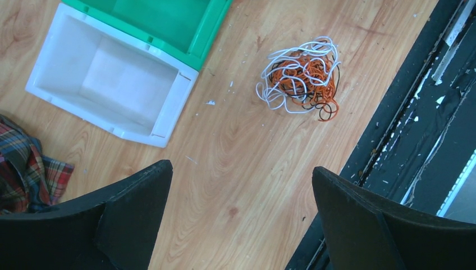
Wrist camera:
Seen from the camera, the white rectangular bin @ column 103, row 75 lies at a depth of 37.8 cm.
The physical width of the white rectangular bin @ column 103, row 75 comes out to 11.5 cm.
